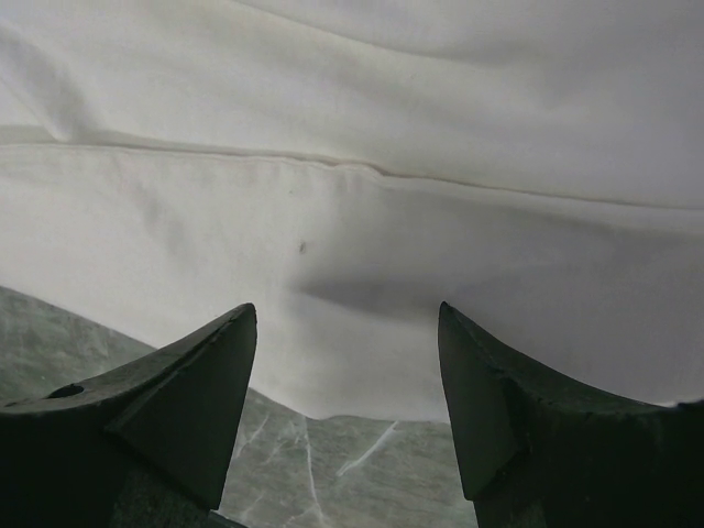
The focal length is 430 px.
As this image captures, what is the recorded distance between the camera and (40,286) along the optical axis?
0.234m

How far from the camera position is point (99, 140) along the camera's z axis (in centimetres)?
16.8

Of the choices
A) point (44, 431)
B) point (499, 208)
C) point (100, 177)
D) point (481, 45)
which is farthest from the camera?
point (100, 177)

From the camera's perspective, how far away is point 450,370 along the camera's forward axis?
127mm

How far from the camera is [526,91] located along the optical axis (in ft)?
0.369

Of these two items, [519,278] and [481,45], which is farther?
[519,278]

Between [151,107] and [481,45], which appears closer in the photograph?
[481,45]

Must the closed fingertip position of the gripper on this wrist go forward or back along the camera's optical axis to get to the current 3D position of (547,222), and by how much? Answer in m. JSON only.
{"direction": "back", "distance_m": 0.022}

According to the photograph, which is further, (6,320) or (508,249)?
(6,320)

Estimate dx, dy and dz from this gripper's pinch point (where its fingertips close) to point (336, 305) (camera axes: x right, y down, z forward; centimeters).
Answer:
(-0.5, -0.1, 2.2)

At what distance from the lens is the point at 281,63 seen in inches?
5.11

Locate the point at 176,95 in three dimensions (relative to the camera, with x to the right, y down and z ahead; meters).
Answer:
(-0.063, -0.057, 0.146)

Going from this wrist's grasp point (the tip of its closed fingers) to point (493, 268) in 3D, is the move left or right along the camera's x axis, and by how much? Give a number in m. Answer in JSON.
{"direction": "right", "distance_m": 0.049}

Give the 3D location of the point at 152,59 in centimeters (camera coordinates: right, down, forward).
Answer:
(-7.0, -6.7, 14.3)

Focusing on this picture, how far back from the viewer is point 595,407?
0.210 ft

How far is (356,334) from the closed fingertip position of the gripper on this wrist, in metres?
0.029

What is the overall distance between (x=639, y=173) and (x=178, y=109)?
0.145 metres

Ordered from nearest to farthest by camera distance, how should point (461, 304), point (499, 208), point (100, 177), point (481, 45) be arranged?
point (481, 45), point (499, 208), point (461, 304), point (100, 177)

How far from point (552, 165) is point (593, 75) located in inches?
0.94

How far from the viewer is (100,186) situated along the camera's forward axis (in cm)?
18.1

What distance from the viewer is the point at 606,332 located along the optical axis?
138mm

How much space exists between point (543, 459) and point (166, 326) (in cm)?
19.8

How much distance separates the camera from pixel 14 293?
25.6 cm

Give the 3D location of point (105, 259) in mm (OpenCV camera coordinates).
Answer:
(-122, -1, 204)

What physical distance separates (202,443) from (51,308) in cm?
20.7

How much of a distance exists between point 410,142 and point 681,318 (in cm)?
9.7
